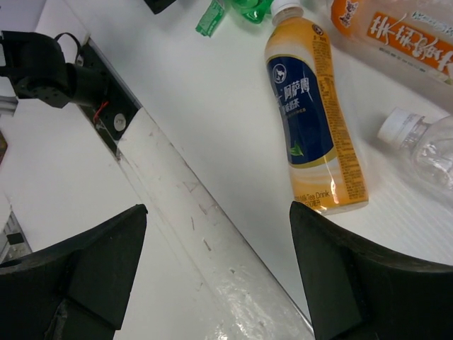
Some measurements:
1. Would it be wrong to say the gripper is to the left of the white cap at <401, 122> in the wrist camera image? Format: JSON
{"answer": "no"}
2. If the photo were rotated 180 degrees, which side would the white cap at <401, 122> end up on, right or left? Format: JSON
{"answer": "left"}
